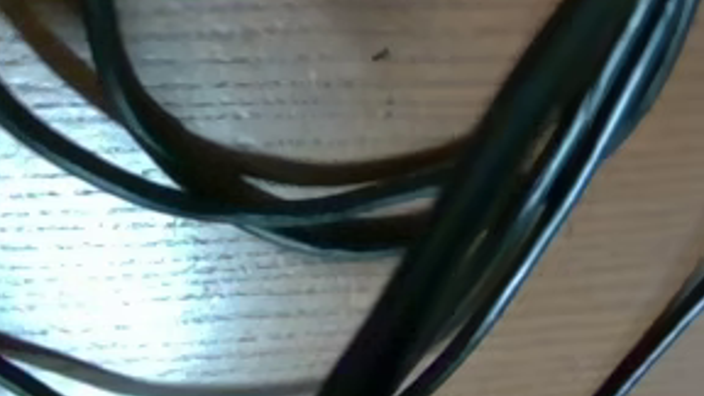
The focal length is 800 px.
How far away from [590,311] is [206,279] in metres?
0.09

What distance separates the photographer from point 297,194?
0.482 ft

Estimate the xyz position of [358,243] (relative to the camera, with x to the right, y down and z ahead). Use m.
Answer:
(0.001, 0.009, 0.157)

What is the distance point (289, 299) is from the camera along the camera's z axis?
16.0cm

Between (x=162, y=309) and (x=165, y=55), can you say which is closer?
(x=165, y=55)

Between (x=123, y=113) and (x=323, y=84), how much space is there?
0.04 metres

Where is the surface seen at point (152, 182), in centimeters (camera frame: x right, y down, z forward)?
(-3.5, -0.3, 13.5)

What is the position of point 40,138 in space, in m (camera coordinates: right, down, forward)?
(-0.051, -0.010, 0.124)

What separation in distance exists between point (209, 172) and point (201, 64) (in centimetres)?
2.0

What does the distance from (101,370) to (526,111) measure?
3.76 inches

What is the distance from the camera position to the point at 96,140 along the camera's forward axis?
12.8 cm

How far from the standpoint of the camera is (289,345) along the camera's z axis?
0.546 ft

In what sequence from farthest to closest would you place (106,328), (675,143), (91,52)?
(675,143) > (106,328) > (91,52)

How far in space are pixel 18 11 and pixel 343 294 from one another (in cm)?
8.4

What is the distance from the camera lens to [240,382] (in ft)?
0.55

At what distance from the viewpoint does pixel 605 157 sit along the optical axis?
16.2 cm

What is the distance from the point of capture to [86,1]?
0.373ft

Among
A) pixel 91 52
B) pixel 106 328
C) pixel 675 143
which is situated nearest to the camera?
pixel 91 52

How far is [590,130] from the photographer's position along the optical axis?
152 millimetres

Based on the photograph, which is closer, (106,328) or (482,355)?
(106,328)

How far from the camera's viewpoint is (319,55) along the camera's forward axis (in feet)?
0.44

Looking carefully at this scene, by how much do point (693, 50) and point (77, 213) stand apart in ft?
0.39

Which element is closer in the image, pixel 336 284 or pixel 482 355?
pixel 336 284
